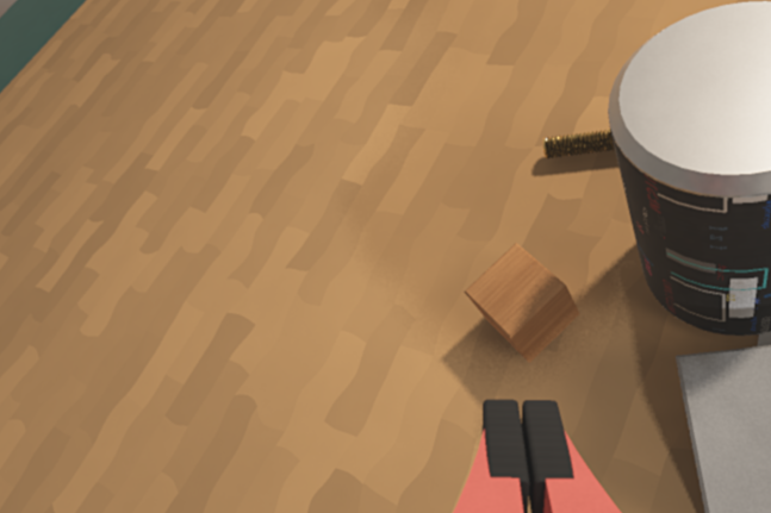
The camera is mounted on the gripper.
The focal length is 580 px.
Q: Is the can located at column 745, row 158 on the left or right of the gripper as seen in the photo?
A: With respect to the fingers, the can located at column 745, row 158 is located on the right.
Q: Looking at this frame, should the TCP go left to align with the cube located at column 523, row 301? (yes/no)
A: no
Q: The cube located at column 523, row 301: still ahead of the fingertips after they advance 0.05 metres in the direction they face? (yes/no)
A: yes
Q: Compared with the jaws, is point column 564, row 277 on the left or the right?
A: For alignment with point column 564, row 277, the direction of travel is right.
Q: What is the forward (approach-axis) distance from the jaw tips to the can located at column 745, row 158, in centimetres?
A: The remaining forward travel before the fingers are even with the can located at column 745, row 158 is 3 centimetres.
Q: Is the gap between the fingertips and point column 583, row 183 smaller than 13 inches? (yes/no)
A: yes
